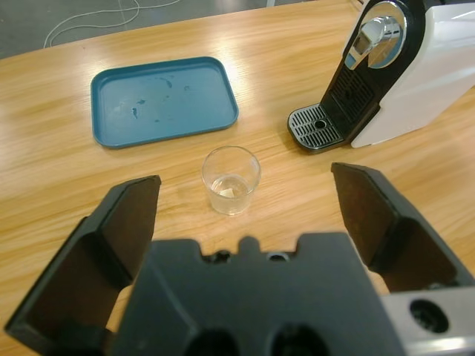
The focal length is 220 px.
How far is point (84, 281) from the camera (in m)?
0.069
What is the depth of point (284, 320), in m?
0.043
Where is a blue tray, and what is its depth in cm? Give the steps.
Position in the image: (162, 99)
Edges: (91, 111), (232, 91)
Apparent size = √((232 − 91)² + (111 − 91)²) = 142 px
Physical size ≈ 24.4 cm
Depth = focal length × physical size / apparent size = 220 × 24.4 / 142 = 37.8 cm
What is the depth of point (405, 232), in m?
0.072
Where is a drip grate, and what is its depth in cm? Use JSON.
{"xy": [320, 125], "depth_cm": 37.6}
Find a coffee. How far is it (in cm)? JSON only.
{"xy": [227, 188], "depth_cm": 34.3}
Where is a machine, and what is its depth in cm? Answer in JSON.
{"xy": [416, 66], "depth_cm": 22.7}
